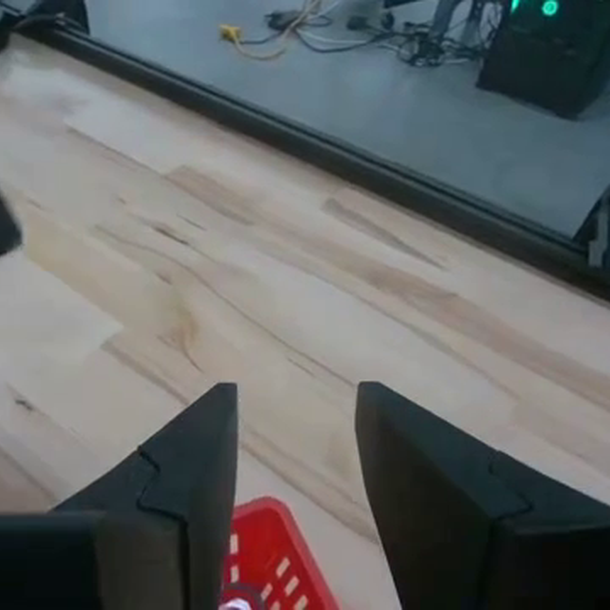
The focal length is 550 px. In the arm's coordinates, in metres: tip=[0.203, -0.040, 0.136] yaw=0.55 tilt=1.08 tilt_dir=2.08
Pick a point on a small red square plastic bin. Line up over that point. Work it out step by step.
Small red square plastic bin: at (271, 578)
Spot straight below the gripper: (243, 597)
Error right in the image ≈ 0.010 m
Error up in the image ≈ 0.005 m
Image right, in the arm's axes = (cos(yaw), sin(yaw)) = (cos(0.55), sin(0.55)) = (0.853, 0.523)
Image up, in the arm's axes = (-sin(yaw), cos(yaw)) = (-0.523, 0.853)
Move = error right × image right + error up × image up = 0.010 × (0.853, 0.523) + 0.005 × (-0.523, 0.853) = (0.006, 0.009) m
New position = tip + move = (0.203, -0.040) + (0.006, 0.009) = (0.209, -0.031) m
Distance to move = √(0.006² + 0.009²) = 0.011 m
Lined up already (within 0.02 m)? 0.011 < 0.02, so yes
